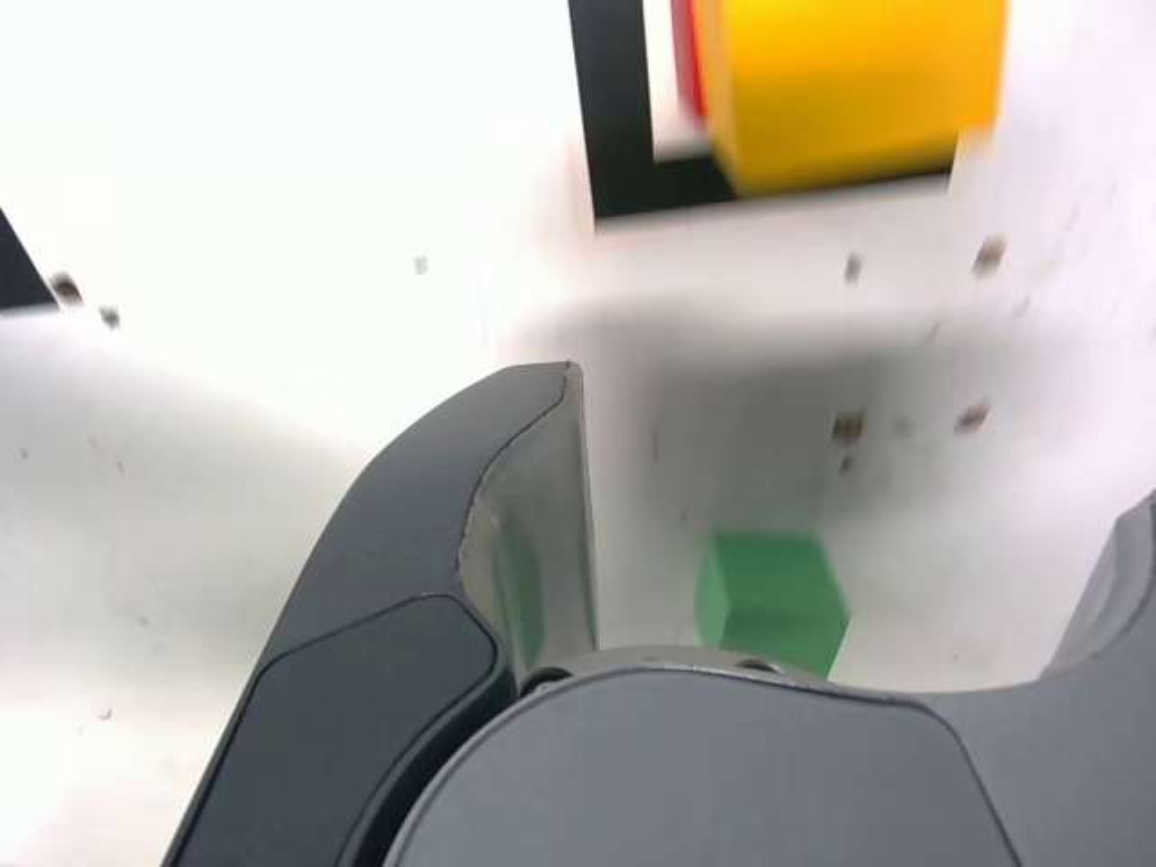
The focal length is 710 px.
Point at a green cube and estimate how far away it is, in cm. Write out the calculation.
Position in the image: (775, 602)
Edge pixels: (700, 576), (845, 615)
Span in pixels = sqrt((845 - 700)^2 + (615 - 576)^2) = 150 px
Actual span ≈ 5.2 cm
Depth = focal length * actual span / span in pixels = 710 * 5.2 / 150 = 24.6 cm
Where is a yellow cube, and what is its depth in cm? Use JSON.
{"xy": [849, 82], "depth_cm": 10.6}
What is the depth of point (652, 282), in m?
0.209
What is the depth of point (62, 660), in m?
0.311
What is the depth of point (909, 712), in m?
0.055
